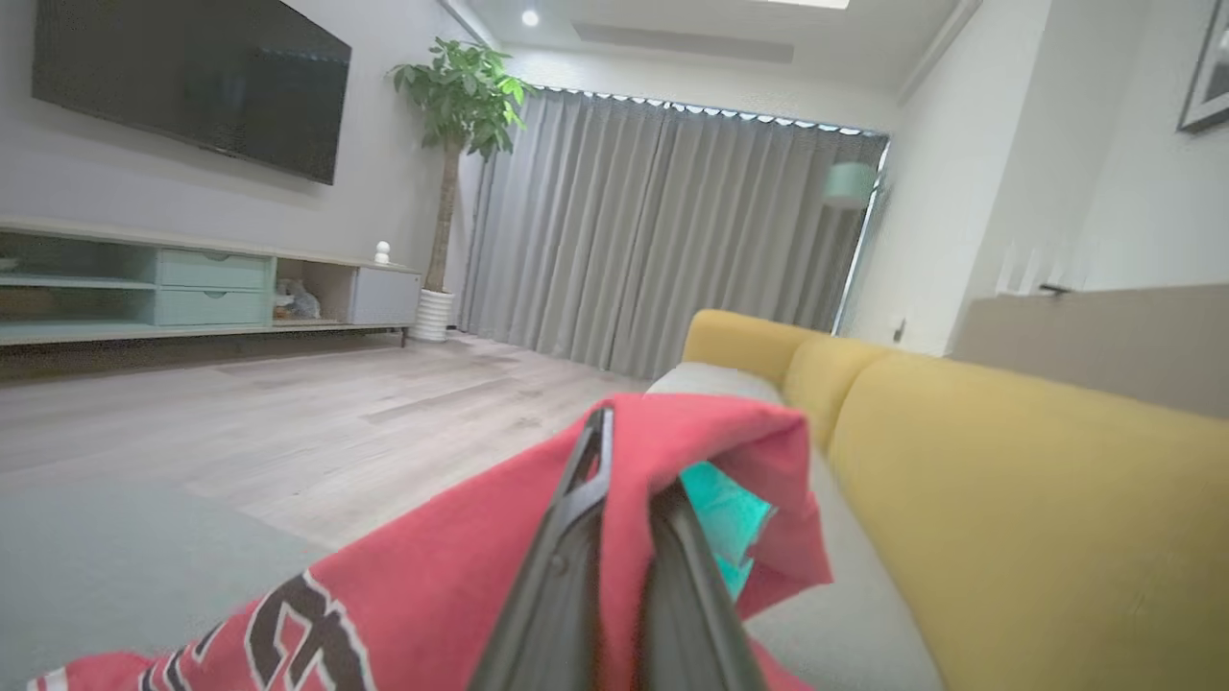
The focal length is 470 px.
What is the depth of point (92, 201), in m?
1.611
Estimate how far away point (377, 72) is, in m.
2.649
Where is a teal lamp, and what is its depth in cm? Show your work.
Location: (851, 176)
Endpoints: (827, 180), (872, 191)
Span in pixels = sqrt((872 - 827)^2 + (191 - 180)^2) = 46 px
Physical span ≈ 25.9 cm
Depth = focal length * physical span / span in pixels = 470 * 25.9 / 46 = 264.6 cm
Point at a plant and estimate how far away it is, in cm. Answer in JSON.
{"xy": [467, 94], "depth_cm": 288.2}
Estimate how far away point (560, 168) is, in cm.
371.4
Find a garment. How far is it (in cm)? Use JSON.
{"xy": [377, 622], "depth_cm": 12.0}
